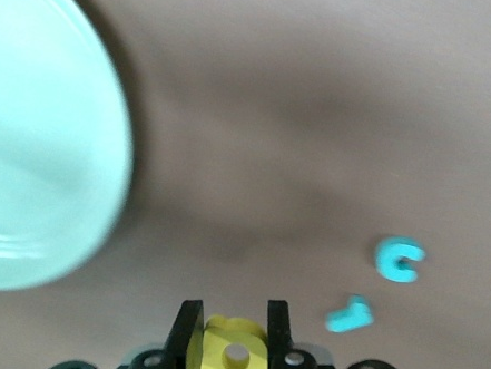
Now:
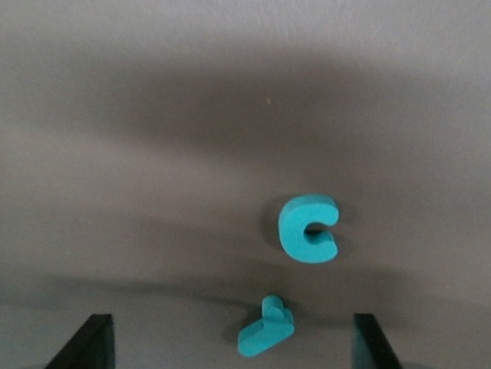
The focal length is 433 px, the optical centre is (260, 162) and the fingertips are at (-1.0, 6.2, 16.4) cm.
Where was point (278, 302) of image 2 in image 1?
[361, 301]
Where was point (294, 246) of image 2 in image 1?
[387, 269]
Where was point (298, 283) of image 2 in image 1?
[382, 292]
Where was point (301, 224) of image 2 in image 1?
[394, 256]
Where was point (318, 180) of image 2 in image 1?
[413, 229]
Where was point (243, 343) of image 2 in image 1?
[330, 322]
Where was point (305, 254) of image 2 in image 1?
[392, 275]
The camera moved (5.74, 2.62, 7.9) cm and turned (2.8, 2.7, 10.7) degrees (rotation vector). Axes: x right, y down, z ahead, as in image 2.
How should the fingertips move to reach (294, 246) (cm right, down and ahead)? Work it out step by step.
Same point in image 1: (387, 269)
Lens distortion: small
Without the rotation = (387, 269) rotated by (-2.8, -2.7, -10.7) degrees = (386, 266)
Disparity in x = 386 - 294 = 92 px
Pixels from centre = 386 - 260 = 126 px
Depth = (focal length * move right - pixels from centre * move ahead) / disparity = (433 * 5.74 - 126 * 7.9) / 92 = (2485.42 - 995.4) / 92 = 1490.02 / 92 = 16.2 cm
Right of the camera = (x - centre x) * depth / focal length = (294 - 260) * 16.2 / 433 = 1.3 cm
Down from the camera = (y - centre y) * depth / focal length = (246 - 162) * 16.2 / 433 = 3.1 cm
Offset = (right, down, depth) - fingertips = (1.3, 3.1, 16.2) - (-1.0, 6.2, 16.4) = (2.3, -3.1, -0.2) cm
If I closed now, would that point be between the fingertips? no
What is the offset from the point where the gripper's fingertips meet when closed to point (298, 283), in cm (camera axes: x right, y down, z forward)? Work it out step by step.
Same point in image 1: (382, 292)
Lens distortion: small
Without the rotation = (382, 292) rotated by (-2.8, -2.7, -10.7) degrees = (386, 290)
Disparity in x = 386 - 298 = 88 px
Pixels from centre = 386 - 260 = 126 px
Depth = (focal length * move right - pixels from centre * move ahead) / disparity = (433 * 5.74 - 126 * 7.9) / 88 = (2485.42 - 995.4) / 88 = 1490.02 / 88 = 16.9 cm
Right of the camera = (x - centre x) * depth / focal length = (298 - 260) * 16.9 / 433 = 1.5 cm
Down from the camera = (y - centre y) * depth / focal length = (283 - 162) * 16.9 / 433 = 4.7 cm
Offset = (right, down, depth) - fingertips = (1.5, 4.7, 16.9) - (-1.0, 6.2, 16.4) = (2.5, -1.5, 0.5) cm
If I closed now, would that point be between the fingertips? maybe
